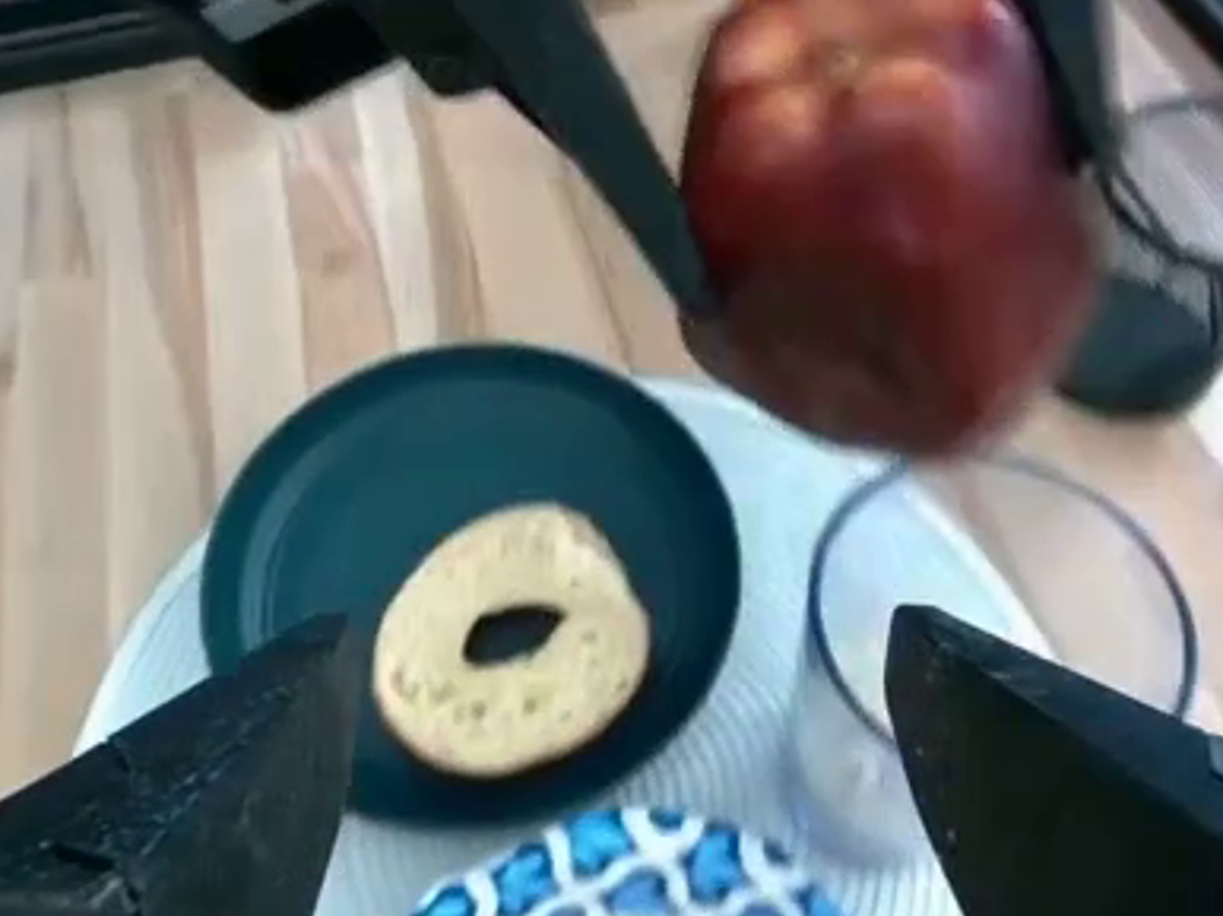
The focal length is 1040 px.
Query: is a 20 centimeters opening between the fingers too small for the bagel?
Result: no
Query: Which way in the image, up or down, should the robot move the bagel to put it at the dark green plate at (x=473, y=429)?
Result: up
